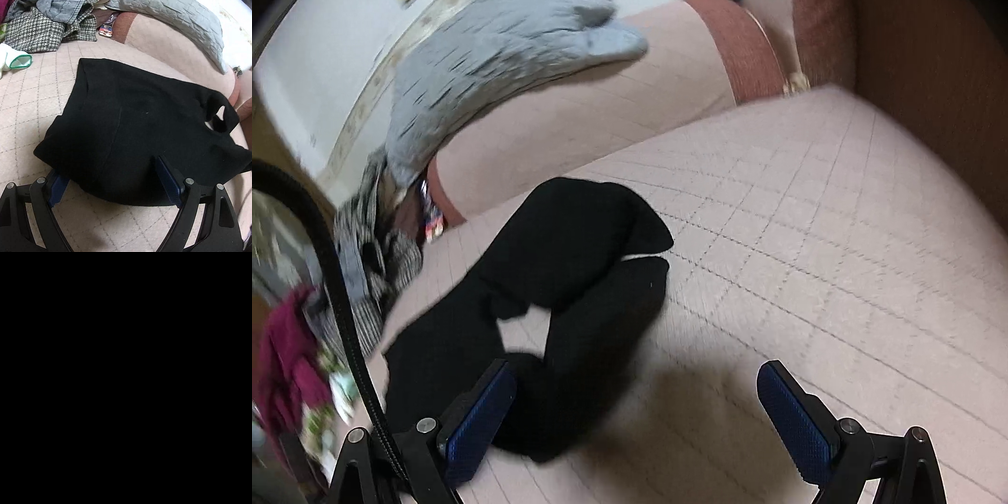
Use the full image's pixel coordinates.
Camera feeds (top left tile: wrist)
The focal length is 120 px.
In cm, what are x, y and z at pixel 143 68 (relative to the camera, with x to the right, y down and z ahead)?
(5.5, -16.6, 31.6)

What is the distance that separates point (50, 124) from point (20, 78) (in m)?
0.14

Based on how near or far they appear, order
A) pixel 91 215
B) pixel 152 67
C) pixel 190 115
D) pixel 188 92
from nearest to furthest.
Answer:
pixel 91 215 → pixel 190 115 → pixel 188 92 → pixel 152 67

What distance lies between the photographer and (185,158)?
15.8 centimetres

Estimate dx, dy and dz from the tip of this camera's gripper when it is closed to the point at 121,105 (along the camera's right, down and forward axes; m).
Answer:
(0.006, -0.064, 0.034)

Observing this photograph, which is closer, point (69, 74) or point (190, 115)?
point (69, 74)

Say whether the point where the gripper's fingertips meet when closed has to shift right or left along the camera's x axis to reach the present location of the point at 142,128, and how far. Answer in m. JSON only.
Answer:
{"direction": "right", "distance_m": 0.033}

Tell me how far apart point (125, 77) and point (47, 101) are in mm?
141

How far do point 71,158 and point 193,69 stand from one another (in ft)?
1.98

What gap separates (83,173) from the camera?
0.10 metres

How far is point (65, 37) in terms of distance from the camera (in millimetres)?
272

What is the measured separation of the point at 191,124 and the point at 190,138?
0.04m

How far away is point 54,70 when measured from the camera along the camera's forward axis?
186 millimetres

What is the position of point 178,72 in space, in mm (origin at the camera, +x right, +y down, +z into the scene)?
(225, -222, 436)

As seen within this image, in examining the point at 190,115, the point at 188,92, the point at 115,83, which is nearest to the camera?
the point at 115,83

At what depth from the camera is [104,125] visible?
0.13 m

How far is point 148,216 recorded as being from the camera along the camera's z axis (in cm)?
10.4

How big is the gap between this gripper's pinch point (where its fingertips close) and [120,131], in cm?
3.1

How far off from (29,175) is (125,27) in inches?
24.16

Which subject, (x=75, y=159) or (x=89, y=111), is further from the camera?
(x=89, y=111)

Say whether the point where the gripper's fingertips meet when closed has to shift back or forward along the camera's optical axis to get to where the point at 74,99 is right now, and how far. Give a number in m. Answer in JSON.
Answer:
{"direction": "forward", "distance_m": 0.023}

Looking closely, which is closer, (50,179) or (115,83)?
(50,179)

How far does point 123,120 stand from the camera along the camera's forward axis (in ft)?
0.49

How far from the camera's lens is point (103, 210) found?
0.09 meters

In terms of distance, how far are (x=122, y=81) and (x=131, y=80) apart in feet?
0.07

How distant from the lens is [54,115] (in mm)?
136

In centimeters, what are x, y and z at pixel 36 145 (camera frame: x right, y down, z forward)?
(-9.9, 2.2, 10.5)
